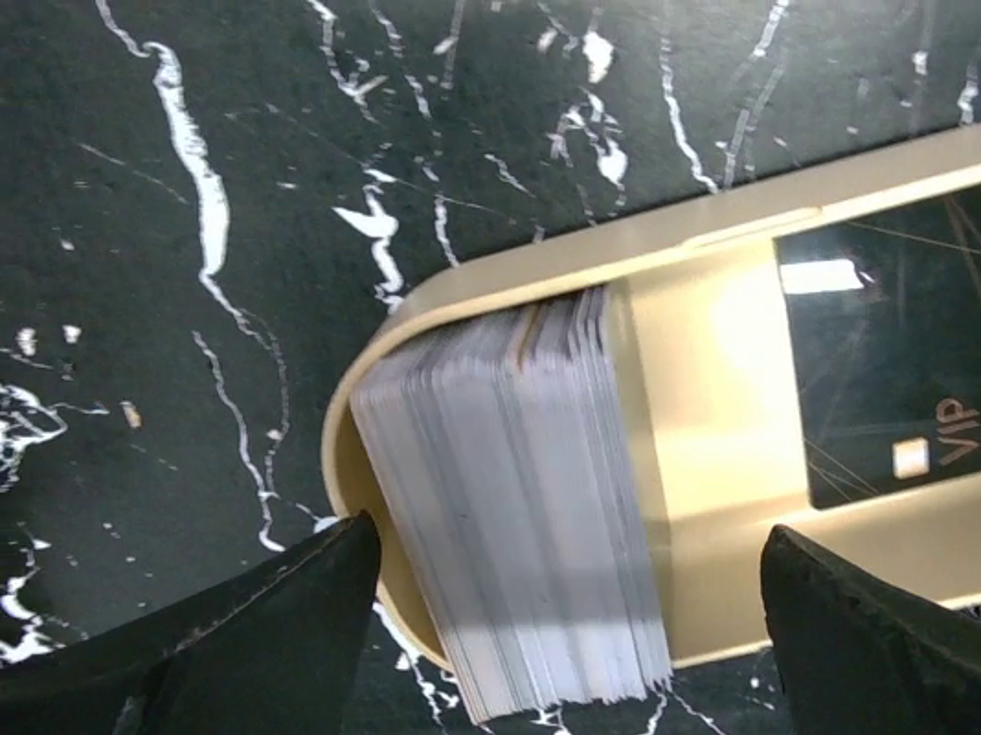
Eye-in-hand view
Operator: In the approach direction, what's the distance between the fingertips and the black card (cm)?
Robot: about 5.8 centimetres
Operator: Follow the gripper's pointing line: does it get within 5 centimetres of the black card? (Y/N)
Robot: N
